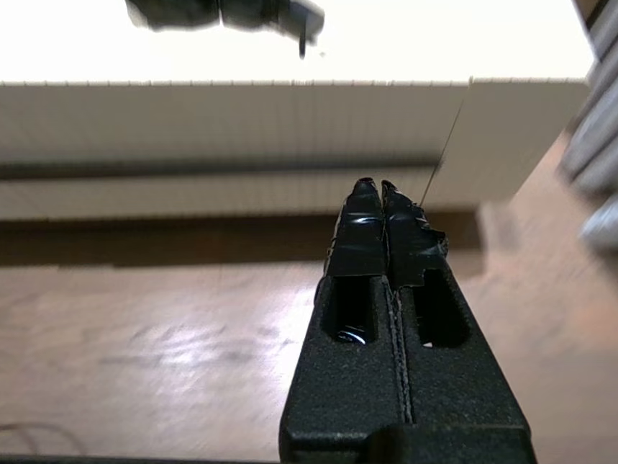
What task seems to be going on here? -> The gripper is held in front of a white piece of furniture, but the exact task isn't clear.
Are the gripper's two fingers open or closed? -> Closed, or nearly so
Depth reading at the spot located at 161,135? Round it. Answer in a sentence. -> It's about 57cm away.
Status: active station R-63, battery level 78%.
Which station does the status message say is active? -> The active station is R-63.
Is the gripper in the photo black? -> Yes, the gripper is black.
